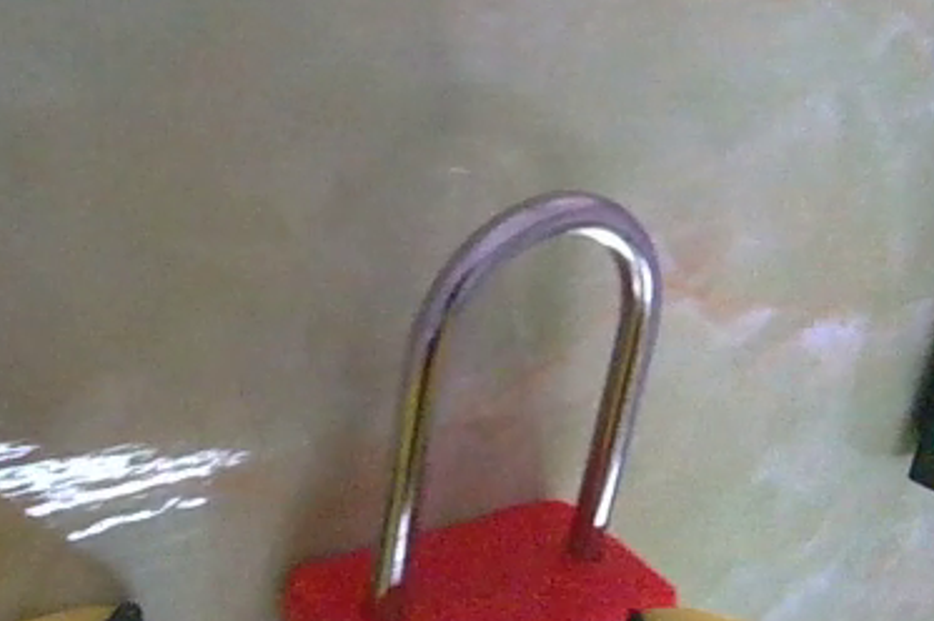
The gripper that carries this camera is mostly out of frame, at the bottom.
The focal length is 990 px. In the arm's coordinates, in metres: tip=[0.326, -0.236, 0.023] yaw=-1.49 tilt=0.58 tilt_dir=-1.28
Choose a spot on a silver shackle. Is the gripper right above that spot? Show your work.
Silver shackle: pixel (557, 214)
Where the gripper would land: (381, 594)
Error right in the picture: about 0.020 m
Error up in the picture: about 0.035 m
Picture right, in the arm's axes = (cos(yaw), sin(yaw)) = (cos(-1.49), sin(-1.49)) = (0.081, -0.997)
Picture up, in the arm's axes = (-sin(yaw), cos(yaw)) = (0.997, 0.081)
Move = error right * picture right + error up * picture up = 0.020 * (0.081, -0.997) + 0.035 * (0.997, 0.081) = (0.037, -0.017) m
Goal = tip + move = (0.326, -0.236) + (0.037, -0.017) = (0.363, -0.253) m
Distance to move = sqrt(0.037^2 + (-0.017)^2) = 0.041 m
Lined up (within 0.02 m)? 0.041 >= 0.02, so no
